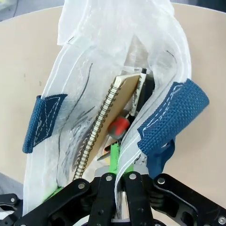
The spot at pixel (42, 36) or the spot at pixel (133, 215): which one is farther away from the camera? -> spot at pixel (42, 36)
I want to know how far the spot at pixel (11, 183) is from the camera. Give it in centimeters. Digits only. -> 217.7
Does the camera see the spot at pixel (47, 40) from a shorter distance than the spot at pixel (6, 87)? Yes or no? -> yes
